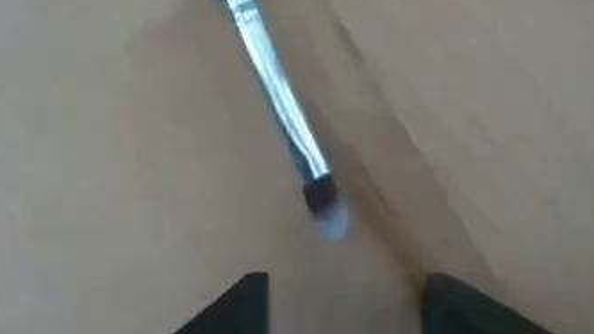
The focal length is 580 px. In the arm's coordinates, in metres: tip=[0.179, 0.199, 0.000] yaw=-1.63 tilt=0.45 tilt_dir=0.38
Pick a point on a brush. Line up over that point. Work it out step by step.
Brush: at (327, 206)
Spot straight below the gripper: (366, 288)
Error right in the image ~ -0.008 m
Error up in the image ~ 0.018 m
Image right, in the arm's axes = (cos(yaw), sin(yaw)) = (cos(-1.63), sin(-1.63)) = (-0.059, -0.998)
Image up, in the arm's axes = (-sin(yaw), cos(yaw)) = (0.998, -0.059)
Move = error right * image right + error up * image up = -0.008 * (-0.059, -0.998) + 0.018 * (0.998, -0.059) = (0.018, 0.007) m
New position = tip + move = (0.179, 0.199) + (0.018, 0.007) = (0.197, 0.206) m
Distance to move = sqrt(0.018**2 + 0.007**2) = 0.019 m
Lined up to begin with (within 0.02 m)? 0.019 < 0.02, so yes
